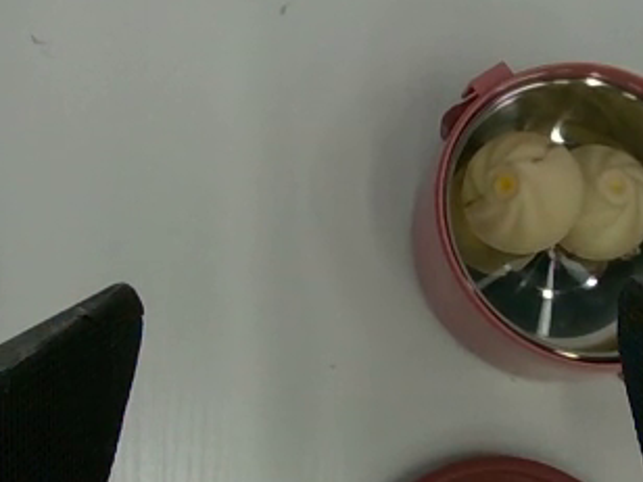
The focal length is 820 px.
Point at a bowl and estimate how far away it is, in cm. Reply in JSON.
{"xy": [537, 314], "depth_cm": 41.0}
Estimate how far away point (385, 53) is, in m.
0.447
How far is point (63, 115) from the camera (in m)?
0.416
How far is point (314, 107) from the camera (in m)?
0.433
